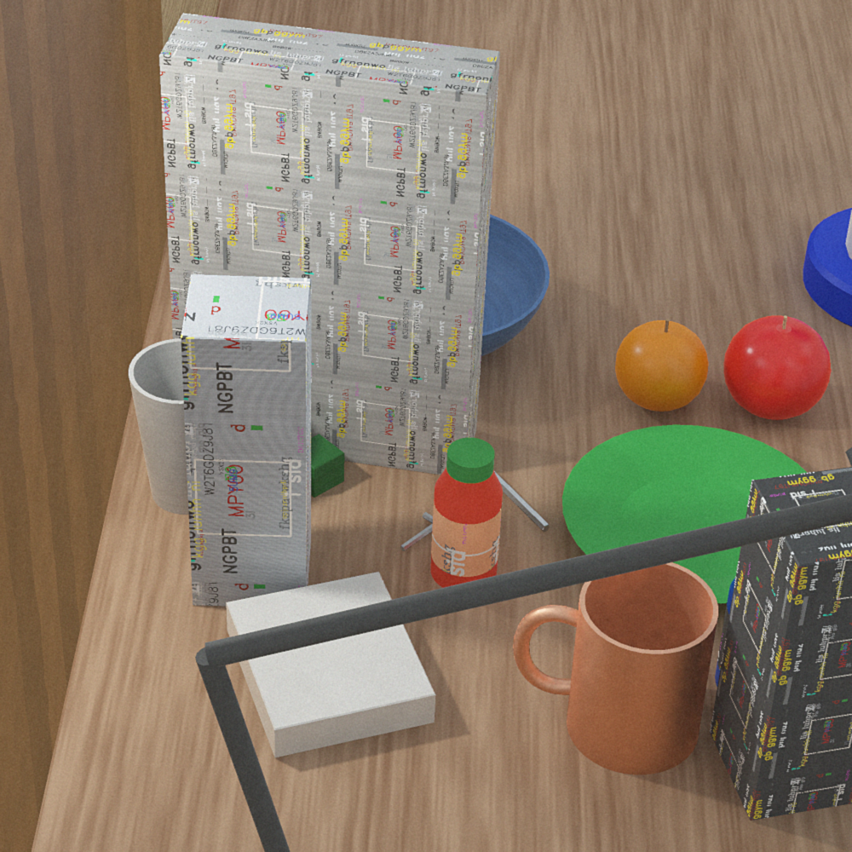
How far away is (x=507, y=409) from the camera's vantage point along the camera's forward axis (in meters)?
1.59

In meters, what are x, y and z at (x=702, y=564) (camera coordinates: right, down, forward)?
(0.183, 0.092, 1.465)

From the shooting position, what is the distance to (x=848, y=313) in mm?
1675

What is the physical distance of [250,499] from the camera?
4.481ft

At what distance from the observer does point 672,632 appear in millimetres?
1348

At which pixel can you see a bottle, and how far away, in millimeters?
(466, 515), 1398 millimeters

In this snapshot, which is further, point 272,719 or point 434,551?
point 434,551

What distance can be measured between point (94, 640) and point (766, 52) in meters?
0.93

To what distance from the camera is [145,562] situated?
4.769ft

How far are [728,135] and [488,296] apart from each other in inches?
13.23

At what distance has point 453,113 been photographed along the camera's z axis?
1350 millimetres

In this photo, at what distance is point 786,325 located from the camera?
156.4 centimetres

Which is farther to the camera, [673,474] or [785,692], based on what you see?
[673,474]

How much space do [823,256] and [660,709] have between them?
0.53 metres

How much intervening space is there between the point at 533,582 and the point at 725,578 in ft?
1.60

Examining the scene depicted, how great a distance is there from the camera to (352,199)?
1.40m

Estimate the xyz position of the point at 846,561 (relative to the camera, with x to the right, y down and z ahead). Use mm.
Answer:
(224, 72, 1177)

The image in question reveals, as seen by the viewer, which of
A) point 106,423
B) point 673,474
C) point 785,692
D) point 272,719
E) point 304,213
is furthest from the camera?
point 106,423
